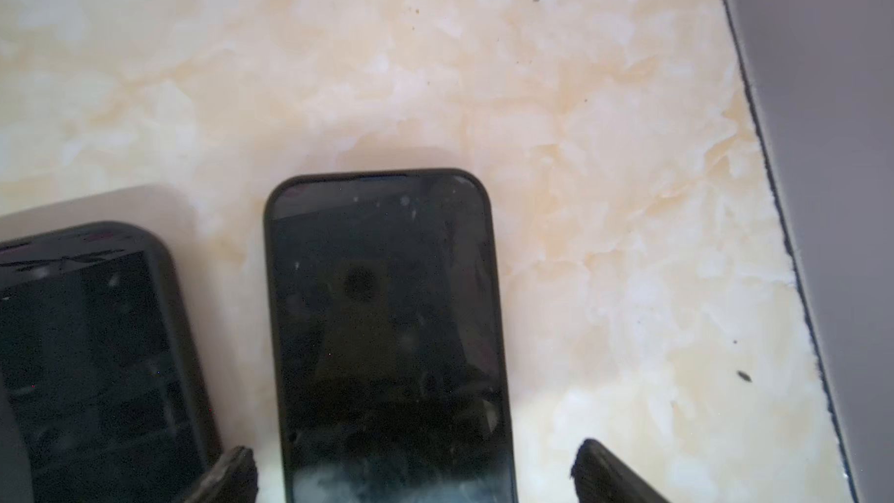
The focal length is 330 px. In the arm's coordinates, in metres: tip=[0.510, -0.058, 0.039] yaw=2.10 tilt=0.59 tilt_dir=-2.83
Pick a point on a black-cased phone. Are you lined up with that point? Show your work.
Black-cased phone: pixel (396, 431)
Going straight down, the gripper lands at: (403, 443)
Offset right in the image ≈ -0.002 m
Offset up in the image ≈ 0.003 m
Image right, in the arm's axes = (cos(yaw), sin(yaw)) = (cos(2.10), sin(2.10)) = (-0.505, 0.863)
Image up, in the arm's axes = (-sin(yaw), cos(yaw)) = (-0.863, -0.505)
Move = offset right × image right + offset up × image up = -0.002 × (-0.505, 0.863) + 0.003 × (-0.863, -0.505) = (-0.002, -0.003) m
New position = tip + move = (0.510, -0.058) + (-0.002, -0.003) = (0.508, -0.061) m
Distance to move = √((-0.002)² + (-0.003)²) = 0.004 m
Lined up (within 0.02 m)? 0.004 < 0.02, so yes
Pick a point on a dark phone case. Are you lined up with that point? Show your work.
Dark phone case: pixel (344, 178)
Going straight down, the gripper lands at: (403, 443)
Offset right in the image ≈ -0.019 m
Offset up in the image ≈ 0.080 m
Image right, in the arm's axes = (cos(yaw), sin(yaw)) = (cos(2.10), sin(2.10)) = (-0.505, 0.863)
Image up, in the arm's axes = (-sin(yaw), cos(yaw)) = (-0.863, -0.505)
Move = offset right × image right + offset up × image up = -0.019 × (-0.505, 0.863) + 0.080 × (-0.863, -0.505) = (-0.059, -0.057) m
New position = tip + move = (0.510, -0.058) + (-0.059, -0.057) = (0.451, -0.115) m
Distance to move = √((-0.059)² + (-0.057)²) = 0.082 m
Lined up (within 0.02 m)? 0.082 ≥ 0.02, so no
